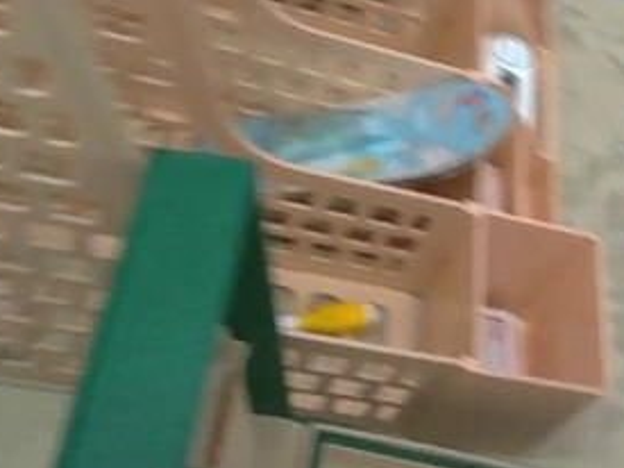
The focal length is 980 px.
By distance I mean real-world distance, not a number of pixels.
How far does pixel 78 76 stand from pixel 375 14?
32.4cm

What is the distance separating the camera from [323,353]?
40.3 cm

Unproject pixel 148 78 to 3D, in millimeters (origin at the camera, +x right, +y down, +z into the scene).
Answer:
(-59, -58, 397)

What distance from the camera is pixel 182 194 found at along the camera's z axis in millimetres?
262

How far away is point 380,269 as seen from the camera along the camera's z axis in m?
0.50

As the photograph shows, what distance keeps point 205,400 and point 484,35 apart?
0.33 metres

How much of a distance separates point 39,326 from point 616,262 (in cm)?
32.5

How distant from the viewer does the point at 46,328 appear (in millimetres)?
408

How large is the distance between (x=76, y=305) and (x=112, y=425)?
6.63 inches

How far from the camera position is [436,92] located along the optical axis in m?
0.49

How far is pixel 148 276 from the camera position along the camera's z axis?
249 mm

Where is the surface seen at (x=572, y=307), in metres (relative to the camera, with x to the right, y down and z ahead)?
(0.128, 0.036, 0.465)

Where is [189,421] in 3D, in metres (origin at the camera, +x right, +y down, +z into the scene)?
(-0.027, 0.042, 0.226)

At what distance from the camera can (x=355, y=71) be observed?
0.49 meters

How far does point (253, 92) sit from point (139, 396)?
294 millimetres

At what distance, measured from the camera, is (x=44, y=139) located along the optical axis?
0.30m

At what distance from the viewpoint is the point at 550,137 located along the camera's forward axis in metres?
0.55

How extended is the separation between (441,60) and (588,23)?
16.4 cm
